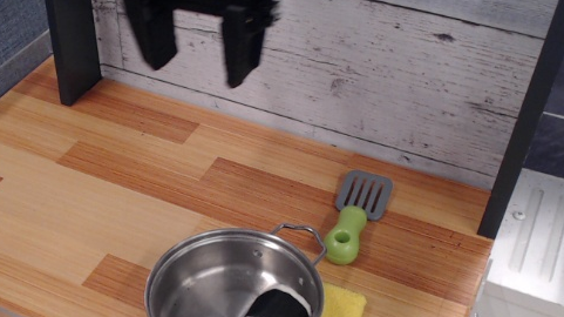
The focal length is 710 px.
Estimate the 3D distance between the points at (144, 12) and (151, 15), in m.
0.008
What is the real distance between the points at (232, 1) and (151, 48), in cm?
6.7
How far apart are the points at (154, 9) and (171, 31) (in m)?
0.02
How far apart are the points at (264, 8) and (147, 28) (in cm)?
7.5
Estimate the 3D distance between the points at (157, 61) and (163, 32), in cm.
1.7
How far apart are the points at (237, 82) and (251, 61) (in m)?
0.02
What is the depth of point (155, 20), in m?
0.41
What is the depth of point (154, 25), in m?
0.41
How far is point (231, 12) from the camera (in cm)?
36.8
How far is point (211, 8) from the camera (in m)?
0.39
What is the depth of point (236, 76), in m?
0.40
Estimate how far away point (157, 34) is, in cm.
41.6
